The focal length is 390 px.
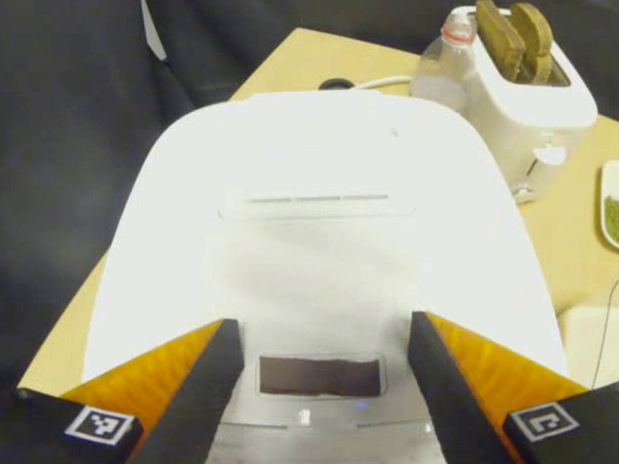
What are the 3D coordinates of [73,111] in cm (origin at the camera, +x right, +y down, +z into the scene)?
(-49.4, -25.8, 64.9)

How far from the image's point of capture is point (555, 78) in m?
0.340

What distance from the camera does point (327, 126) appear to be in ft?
0.934

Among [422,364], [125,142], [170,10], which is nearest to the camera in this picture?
[422,364]

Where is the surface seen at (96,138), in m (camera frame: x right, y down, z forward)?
(-0.478, -0.214, 0.738)

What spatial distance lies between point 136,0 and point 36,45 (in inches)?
9.83

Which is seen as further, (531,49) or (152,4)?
(152,4)

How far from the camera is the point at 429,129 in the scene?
275mm

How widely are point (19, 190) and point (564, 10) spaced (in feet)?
3.655

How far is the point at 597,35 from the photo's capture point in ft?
1.500

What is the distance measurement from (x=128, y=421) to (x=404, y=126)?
276mm

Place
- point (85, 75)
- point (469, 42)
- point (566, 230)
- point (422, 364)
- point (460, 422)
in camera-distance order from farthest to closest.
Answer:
point (85, 75)
point (566, 230)
point (469, 42)
point (422, 364)
point (460, 422)

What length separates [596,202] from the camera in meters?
0.432

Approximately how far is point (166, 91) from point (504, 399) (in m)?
0.996

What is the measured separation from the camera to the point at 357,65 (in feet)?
1.916

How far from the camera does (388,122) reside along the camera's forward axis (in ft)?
0.925

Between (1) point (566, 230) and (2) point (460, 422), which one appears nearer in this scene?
(2) point (460, 422)

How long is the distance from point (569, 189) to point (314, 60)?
1.559ft

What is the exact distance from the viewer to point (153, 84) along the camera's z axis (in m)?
0.803

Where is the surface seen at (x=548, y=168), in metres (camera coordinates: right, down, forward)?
(0.274, -0.070, 0.373)

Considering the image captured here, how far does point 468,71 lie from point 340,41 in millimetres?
357

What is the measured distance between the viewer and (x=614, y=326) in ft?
1.052

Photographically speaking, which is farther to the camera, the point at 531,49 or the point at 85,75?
the point at 85,75
